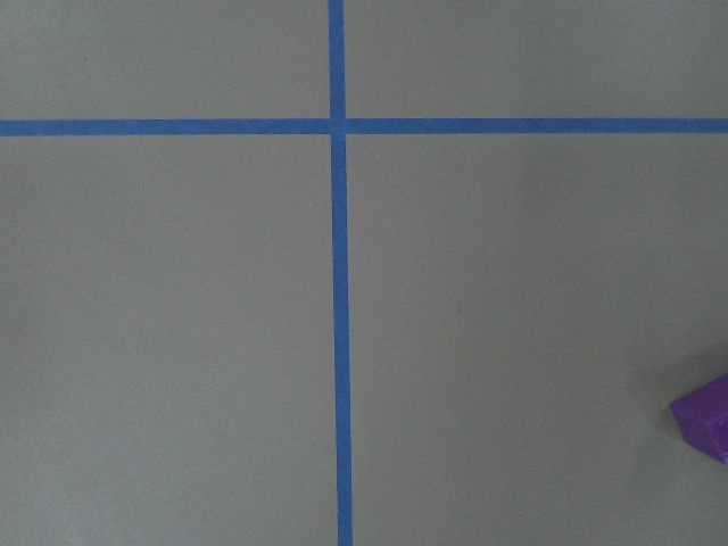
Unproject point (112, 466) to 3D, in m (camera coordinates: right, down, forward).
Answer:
(-0.163, 0.124, 0.342)

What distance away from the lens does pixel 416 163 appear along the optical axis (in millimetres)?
338

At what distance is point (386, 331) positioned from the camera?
34.4 cm

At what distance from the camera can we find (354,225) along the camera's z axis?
1.110ft

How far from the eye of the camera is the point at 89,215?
0.33 m

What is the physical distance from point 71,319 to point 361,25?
260 millimetres

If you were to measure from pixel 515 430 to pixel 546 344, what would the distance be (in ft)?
0.20

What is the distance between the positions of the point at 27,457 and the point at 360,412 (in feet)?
0.71

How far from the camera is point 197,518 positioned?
13.64 inches

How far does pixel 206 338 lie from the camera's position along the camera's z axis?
33.9 cm

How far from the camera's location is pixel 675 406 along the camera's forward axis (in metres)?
0.35

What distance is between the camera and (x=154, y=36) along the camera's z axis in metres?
0.33

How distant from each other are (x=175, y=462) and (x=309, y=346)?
0.379ft

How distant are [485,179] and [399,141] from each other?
0.06 meters

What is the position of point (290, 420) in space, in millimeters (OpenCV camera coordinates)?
(-48, 94, 345)

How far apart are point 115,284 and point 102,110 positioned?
4.26 inches

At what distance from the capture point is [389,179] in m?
0.34

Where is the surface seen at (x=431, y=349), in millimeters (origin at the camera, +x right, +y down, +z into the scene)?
(44, 48, 346)
